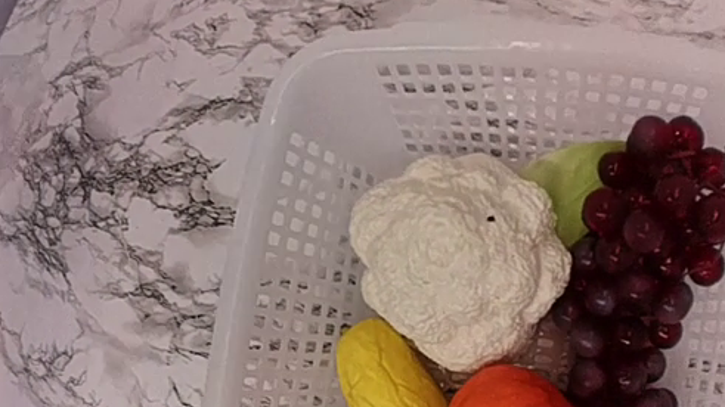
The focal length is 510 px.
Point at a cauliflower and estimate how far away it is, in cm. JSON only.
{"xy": [458, 247], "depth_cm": 22.8}
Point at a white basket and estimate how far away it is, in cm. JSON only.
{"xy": [369, 101], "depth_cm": 26.6}
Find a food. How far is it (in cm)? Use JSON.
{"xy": [396, 401], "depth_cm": 25.4}
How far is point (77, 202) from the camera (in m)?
0.435
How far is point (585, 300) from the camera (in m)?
0.242
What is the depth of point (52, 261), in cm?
43.5
